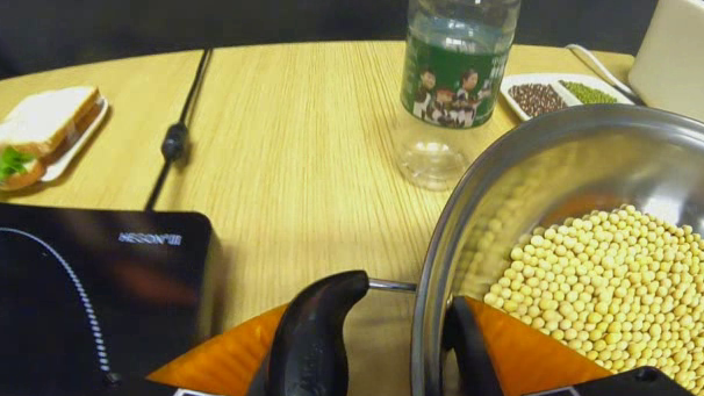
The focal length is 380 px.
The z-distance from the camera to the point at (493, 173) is 14.8 centimetres.
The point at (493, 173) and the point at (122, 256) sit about 18.0 centimetres from each other.
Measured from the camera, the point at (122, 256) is 15.9 centimetres away.
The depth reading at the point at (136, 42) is 44.4 centimetres.
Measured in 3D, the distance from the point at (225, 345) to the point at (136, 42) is 53.7 centimetres.
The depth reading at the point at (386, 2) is 43.5 centimetres.
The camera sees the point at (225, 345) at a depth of 10.9 centimetres.
